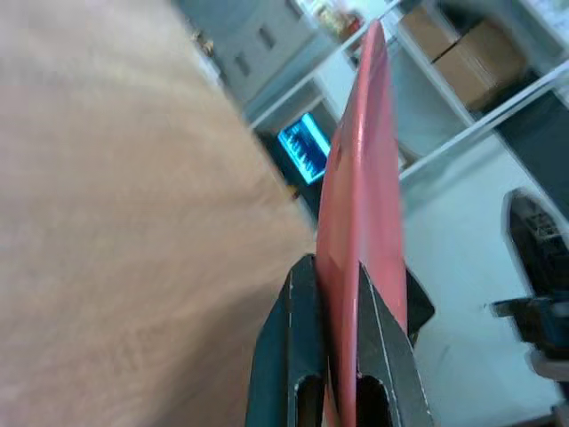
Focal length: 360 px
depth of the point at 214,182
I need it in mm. 270
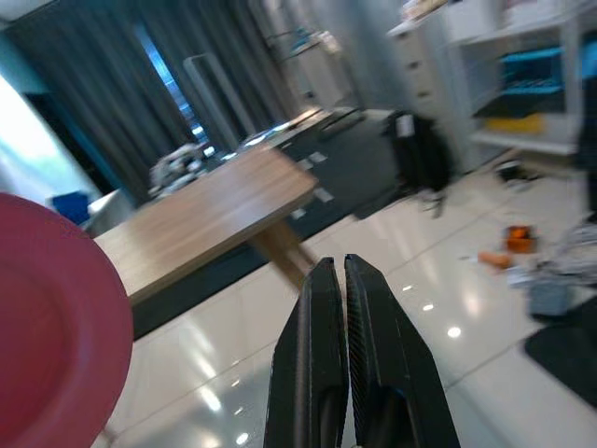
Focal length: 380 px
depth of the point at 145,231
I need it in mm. 887
